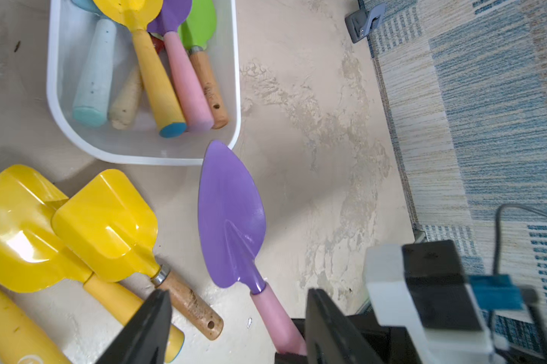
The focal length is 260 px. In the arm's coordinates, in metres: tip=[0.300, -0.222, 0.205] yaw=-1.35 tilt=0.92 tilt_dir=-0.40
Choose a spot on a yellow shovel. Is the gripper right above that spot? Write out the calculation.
Yellow shovel: pixel (106, 223)
Going straight down, the gripper lands at: (127, 257)
Gap right in the picture: about -0.021 m
Gap up in the picture: about 0.027 m
Picture right, in the arm's axes = (cos(yaw), sin(yaw)) = (cos(-1.35), sin(-1.35)) = (0.219, -0.976)
Picture up, in the arm's axes = (-sin(yaw), cos(yaw)) = (0.976, 0.219)
Move = gap right * picture right + gap up * picture up = -0.021 * (0.219, -0.976) + 0.027 * (0.976, 0.219) = (0.022, 0.026) m
Target = tip + move = (0.300, -0.222) + (0.022, 0.026) = (0.322, -0.196) m
Length of the move = sqrt(0.022^2 + 0.026^2) = 0.034 m
Lined up (within 0.02 m)? 0.034 >= 0.02, so no
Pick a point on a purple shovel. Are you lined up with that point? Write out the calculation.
Purple shovel: pixel (233, 226)
Going straight down, the gripper lands at: (127, 257)
Gap right in the picture: about 0.046 m
Gap up in the picture: about 0.024 m
Picture right, in the arm's axes = (cos(yaw), sin(yaw)) = (cos(-1.35), sin(-1.35)) = (0.219, -0.976)
Picture up, in the arm's axes = (-sin(yaw), cos(yaw)) = (0.976, 0.219)
Move = gap right * picture right + gap up * picture up = 0.046 * (0.219, -0.976) + 0.024 * (0.976, 0.219) = (0.033, -0.040) m
Target = tip + move = (0.300, -0.222) + (0.033, -0.040) = (0.333, -0.262) m
Length of the move = sqrt(0.033^2 + (-0.040)^2) = 0.052 m
Lined up (within 0.02 m)? 0.052 >= 0.02, so no
